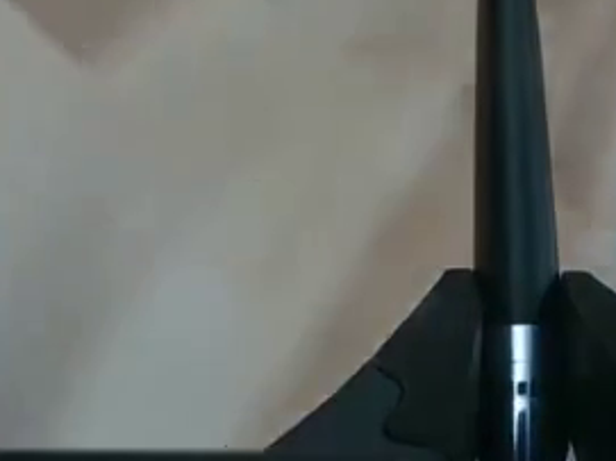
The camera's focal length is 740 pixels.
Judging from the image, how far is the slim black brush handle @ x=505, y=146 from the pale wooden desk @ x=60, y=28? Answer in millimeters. 127 mm
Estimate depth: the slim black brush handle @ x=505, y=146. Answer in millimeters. 103 mm
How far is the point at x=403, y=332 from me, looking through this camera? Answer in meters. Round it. 0.08 m
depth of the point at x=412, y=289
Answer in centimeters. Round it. 23 cm
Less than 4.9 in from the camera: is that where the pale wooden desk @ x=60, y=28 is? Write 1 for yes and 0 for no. 0
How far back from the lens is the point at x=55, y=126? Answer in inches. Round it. 7 in
